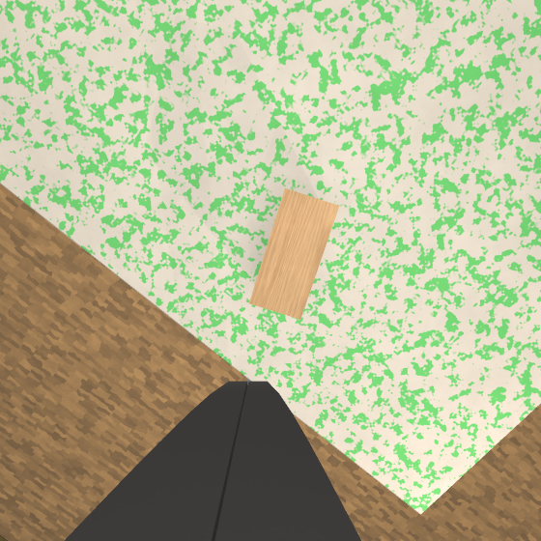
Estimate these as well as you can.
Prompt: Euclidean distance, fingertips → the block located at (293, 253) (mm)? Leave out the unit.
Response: 161

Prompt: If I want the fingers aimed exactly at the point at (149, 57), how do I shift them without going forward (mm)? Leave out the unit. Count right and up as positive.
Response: (-129, 258)

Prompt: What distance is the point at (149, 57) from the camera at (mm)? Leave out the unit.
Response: 322

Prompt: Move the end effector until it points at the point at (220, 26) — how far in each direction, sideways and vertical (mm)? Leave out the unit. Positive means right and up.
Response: (-47, 288)

